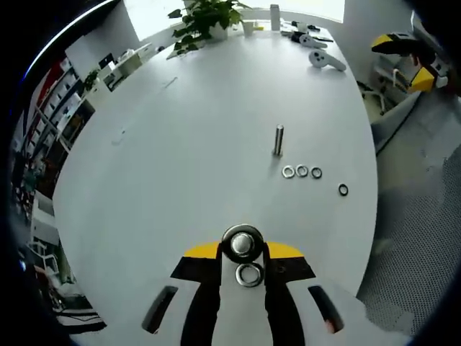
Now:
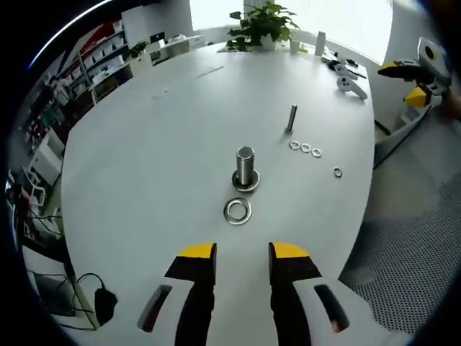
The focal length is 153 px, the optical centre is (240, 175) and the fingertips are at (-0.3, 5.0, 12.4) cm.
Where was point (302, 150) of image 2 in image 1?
[298, 175]
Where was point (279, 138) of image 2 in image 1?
[269, 165]
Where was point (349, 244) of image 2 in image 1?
[365, 259]
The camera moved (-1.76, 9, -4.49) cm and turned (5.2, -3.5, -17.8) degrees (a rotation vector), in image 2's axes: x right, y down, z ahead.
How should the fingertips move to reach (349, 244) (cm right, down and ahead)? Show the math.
Match in image 1: (365, 259)
Lens distortion: too large to triangulate
Estimated depth ≈ 15.7 cm
Right of the camera ≈ 15.3 cm
Down from the camera ≈ 9.6 cm
From the fingertips = (right, down, depth) - fingertips = (15.3, 9.6, 15.7) - (-0.3, 5.0, 12.4) = (15.6, 4.6, 3.3) cm
Between the fingers? no
